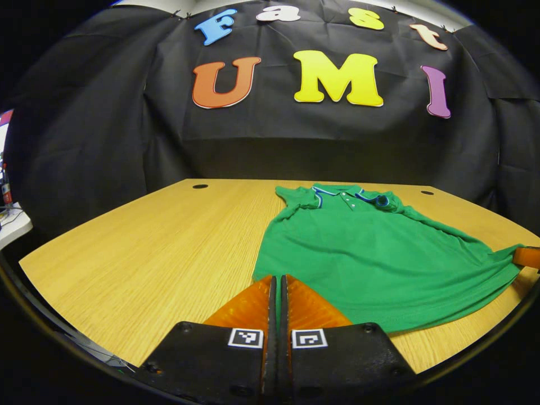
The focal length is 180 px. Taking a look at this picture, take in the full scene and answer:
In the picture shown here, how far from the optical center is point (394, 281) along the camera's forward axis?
0.142 metres

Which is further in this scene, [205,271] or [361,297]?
[205,271]

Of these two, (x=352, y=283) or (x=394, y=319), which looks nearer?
(x=394, y=319)

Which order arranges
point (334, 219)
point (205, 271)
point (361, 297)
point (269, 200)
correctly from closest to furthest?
point (361, 297)
point (205, 271)
point (334, 219)
point (269, 200)

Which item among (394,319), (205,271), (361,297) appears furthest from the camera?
(205,271)

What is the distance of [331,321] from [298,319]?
1.7 cm

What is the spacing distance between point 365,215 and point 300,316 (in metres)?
0.290

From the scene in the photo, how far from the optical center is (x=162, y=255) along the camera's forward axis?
0.217 m

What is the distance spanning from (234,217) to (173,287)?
197 millimetres

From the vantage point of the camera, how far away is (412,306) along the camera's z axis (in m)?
0.099

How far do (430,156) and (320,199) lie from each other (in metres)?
0.635

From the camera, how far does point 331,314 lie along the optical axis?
0.076 m

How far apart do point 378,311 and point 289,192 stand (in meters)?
0.388

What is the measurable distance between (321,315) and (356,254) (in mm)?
148

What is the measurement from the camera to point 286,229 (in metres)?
0.275

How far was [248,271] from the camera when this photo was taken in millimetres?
189

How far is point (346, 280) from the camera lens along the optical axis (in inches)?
6.30

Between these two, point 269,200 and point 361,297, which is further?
point 269,200

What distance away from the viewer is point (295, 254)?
21.4 cm

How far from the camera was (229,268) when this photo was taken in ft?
0.636

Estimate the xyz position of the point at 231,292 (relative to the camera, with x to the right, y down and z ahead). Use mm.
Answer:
(-39, 100, 154)

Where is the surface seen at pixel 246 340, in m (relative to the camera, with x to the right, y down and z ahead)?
(-0.011, 0.063, 0.052)

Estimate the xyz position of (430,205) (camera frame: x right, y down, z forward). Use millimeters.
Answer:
(443, 6, 355)
